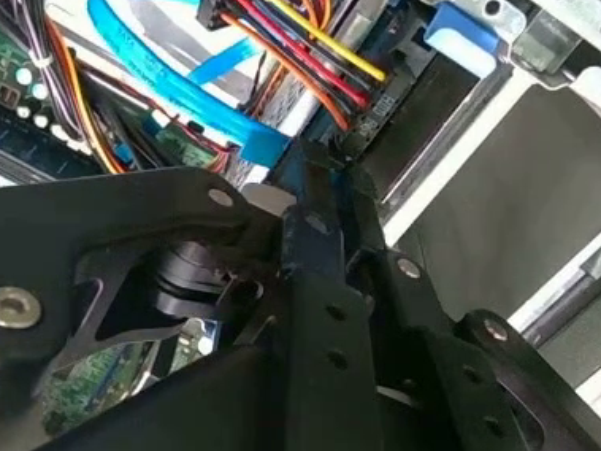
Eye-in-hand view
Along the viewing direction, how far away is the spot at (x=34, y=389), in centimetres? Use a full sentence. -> Looking through the camera, the spot at (x=34, y=389) is about 6.9 centimetres away.
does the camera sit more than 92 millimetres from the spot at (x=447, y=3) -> yes
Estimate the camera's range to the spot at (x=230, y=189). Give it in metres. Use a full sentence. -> The spot at (x=230, y=189) is at a depth of 0.114 metres.
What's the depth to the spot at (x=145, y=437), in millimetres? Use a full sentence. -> In camera coordinates, the spot at (x=145, y=437) has a depth of 67 millimetres.
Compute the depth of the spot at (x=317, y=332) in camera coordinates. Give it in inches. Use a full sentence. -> Seen from the camera, the spot at (x=317, y=332) lies at a depth of 3.3 inches.
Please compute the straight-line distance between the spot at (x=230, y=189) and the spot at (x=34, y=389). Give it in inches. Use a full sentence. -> Measured point to point, the spot at (x=230, y=189) and the spot at (x=34, y=389) are 2.1 inches apart.
